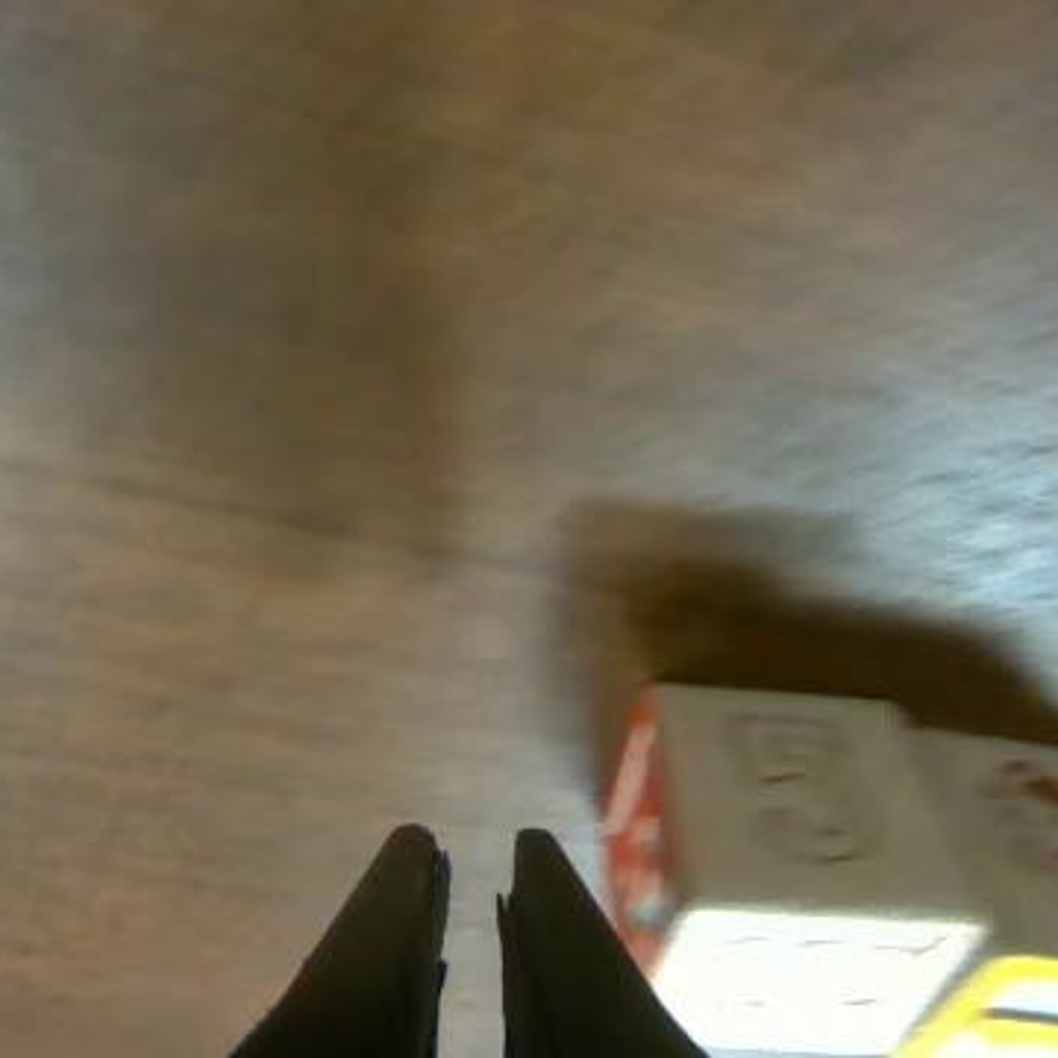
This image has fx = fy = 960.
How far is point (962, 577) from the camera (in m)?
0.104
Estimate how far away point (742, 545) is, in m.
0.102
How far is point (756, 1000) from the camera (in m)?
0.095
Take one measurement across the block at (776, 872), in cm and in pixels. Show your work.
True size ≈ 3.8 cm
Edges: (610, 860), (970, 888)
Size in pixels = sqrt((970 - 610)^2 + (888 - 860)^2) = 361 px
